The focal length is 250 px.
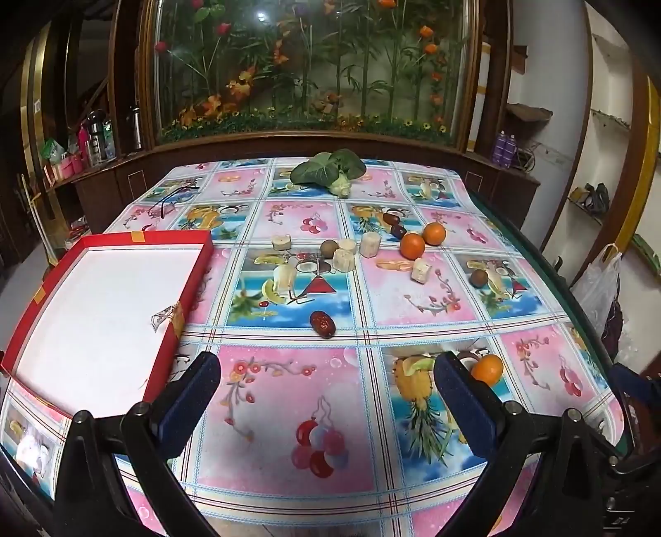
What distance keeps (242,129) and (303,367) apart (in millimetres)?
1297

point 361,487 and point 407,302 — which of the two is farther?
point 407,302

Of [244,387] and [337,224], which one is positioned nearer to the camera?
[244,387]

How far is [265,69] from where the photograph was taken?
902mm

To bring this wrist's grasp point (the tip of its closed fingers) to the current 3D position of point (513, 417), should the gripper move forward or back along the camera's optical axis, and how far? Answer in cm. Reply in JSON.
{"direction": "back", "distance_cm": 7.5}

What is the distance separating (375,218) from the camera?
40.1 cm

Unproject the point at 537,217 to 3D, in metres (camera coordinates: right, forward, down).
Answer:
(1.396, 1.231, -0.413)

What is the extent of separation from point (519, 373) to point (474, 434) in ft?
0.655

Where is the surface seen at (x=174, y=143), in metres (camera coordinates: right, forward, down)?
(-0.832, 1.059, -0.743)

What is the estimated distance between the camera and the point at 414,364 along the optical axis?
0.207m

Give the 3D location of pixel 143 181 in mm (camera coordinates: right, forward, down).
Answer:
(-1054, 1102, -562)

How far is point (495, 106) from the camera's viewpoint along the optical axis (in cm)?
100.3

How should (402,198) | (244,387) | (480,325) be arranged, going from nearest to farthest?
(244,387) → (480,325) → (402,198)

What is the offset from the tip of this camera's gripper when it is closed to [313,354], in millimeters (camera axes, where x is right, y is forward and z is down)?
(-11, 80, 29)

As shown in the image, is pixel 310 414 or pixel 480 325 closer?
pixel 310 414

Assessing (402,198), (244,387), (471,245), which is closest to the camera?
(244,387)

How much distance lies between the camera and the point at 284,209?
0.406 meters

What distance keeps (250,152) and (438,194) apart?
0.997 m

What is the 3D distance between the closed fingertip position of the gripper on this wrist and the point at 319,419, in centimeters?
7.7

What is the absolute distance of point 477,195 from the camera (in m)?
0.546

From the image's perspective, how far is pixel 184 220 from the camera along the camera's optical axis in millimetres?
374

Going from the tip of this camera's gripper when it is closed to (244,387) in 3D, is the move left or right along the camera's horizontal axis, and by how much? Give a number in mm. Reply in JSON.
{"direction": "left", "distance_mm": 65}

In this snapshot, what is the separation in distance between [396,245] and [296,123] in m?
1.118

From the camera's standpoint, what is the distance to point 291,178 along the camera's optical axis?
1.545 feet

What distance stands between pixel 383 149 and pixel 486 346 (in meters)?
1.203

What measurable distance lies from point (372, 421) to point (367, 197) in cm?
40.4

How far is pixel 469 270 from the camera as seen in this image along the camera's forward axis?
31.5 cm
